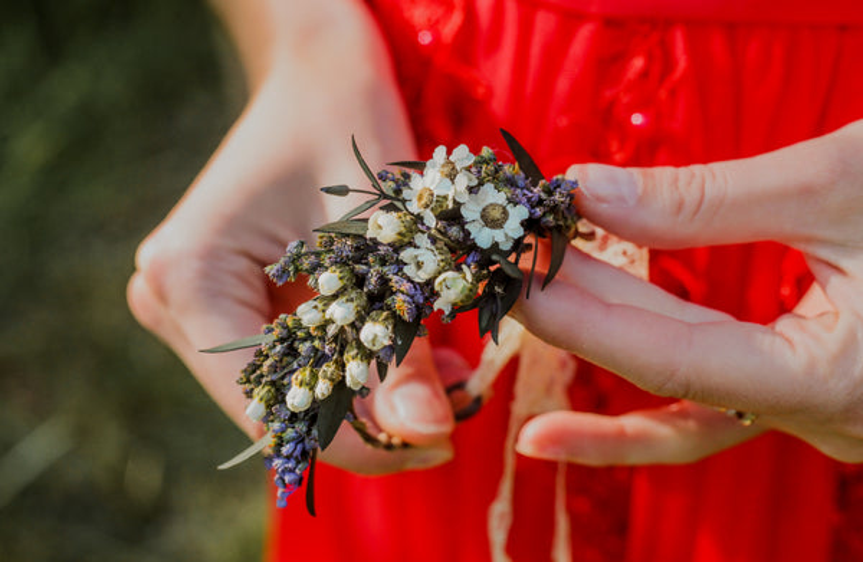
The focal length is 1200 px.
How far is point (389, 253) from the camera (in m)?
0.277
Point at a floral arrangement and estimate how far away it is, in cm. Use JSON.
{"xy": [393, 289], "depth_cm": 27.5}
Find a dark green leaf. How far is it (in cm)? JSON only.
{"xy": [242, 344], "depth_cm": 28.6}
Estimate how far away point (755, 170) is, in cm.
30.2
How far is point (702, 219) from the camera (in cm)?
30.4
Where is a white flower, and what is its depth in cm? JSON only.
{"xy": [494, 217], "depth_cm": 27.9}
